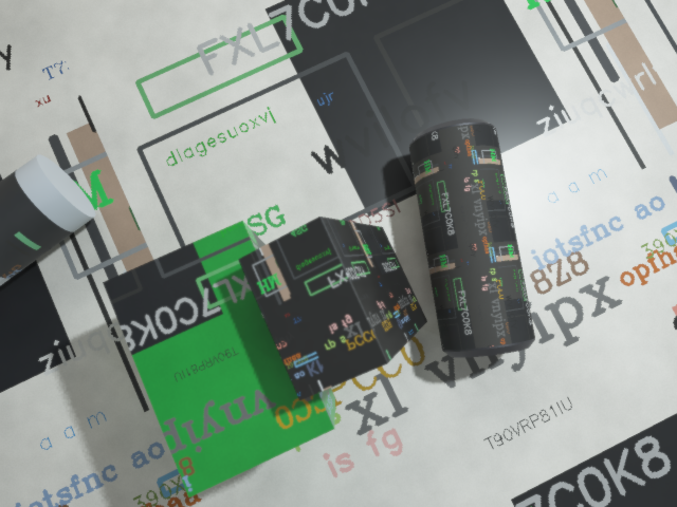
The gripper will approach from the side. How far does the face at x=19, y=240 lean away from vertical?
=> ~41 deg.
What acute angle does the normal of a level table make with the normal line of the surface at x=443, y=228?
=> ~45 deg.
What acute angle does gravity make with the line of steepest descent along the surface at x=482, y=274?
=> ~83 deg.
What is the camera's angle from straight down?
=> ~7 deg.
